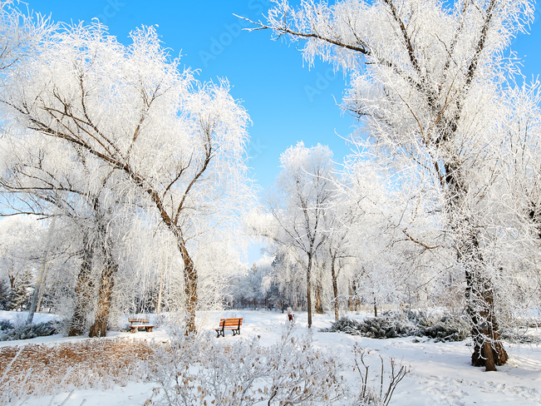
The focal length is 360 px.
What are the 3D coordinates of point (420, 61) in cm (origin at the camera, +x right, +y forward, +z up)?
(286, 651, 270)

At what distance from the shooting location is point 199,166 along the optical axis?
10501 mm

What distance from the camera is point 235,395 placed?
3359mm

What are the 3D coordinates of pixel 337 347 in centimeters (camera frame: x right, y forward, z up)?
(196, 1042, -409)

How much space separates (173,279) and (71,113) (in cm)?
682

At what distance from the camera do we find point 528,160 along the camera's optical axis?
16.3 feet

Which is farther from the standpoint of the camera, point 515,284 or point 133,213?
point 133,213

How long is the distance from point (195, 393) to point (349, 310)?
2314cm

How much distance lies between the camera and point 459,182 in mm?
5894

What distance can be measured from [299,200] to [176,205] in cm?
976

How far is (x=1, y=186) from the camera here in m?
11.2

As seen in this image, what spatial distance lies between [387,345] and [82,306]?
36.4 feet

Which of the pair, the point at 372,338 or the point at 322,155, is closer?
the point at 372,338

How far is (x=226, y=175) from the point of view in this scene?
1053cm

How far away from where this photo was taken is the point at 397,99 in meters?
6.84

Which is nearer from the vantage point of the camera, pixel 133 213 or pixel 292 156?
pixel 133 213

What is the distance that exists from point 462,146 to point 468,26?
2.48 meters

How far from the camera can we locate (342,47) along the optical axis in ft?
23.8

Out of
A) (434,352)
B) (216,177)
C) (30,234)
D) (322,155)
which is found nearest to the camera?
(434,352)

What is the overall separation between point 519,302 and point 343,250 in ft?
40.5

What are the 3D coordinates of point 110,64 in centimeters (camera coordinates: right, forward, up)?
(-399, 914, 350)

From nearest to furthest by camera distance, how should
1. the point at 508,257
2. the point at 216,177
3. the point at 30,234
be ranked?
the point at 508,257 < the point at 216,177 < the point at 30,234

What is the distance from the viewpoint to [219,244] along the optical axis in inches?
430
